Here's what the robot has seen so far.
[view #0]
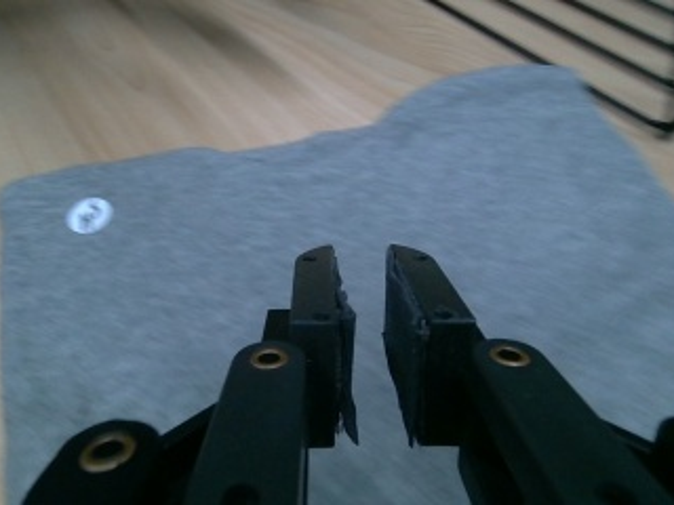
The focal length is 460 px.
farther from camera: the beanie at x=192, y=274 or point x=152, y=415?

the beanie at x=192, y=274

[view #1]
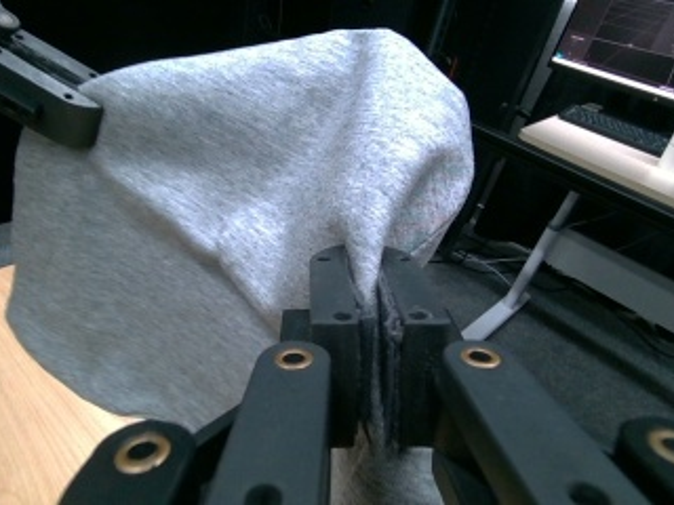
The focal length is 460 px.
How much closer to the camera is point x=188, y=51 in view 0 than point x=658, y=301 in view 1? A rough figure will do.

117 centimetres

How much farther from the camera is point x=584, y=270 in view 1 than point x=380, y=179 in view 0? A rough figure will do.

133 centimetres

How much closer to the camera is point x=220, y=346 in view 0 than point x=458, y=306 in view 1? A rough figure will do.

155 centimetres

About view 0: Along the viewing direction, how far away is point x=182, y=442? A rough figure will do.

6 centimetres

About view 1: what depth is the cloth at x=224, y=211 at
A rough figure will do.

17 centimetres

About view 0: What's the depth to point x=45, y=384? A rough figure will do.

15 centimetres

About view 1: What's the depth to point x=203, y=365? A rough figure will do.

18 centimetres

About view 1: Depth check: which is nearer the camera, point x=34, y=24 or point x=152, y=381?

point x=152, y=381

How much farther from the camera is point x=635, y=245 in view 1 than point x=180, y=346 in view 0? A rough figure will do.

148 centimetres

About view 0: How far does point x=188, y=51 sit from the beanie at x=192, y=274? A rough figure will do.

16 centimetres

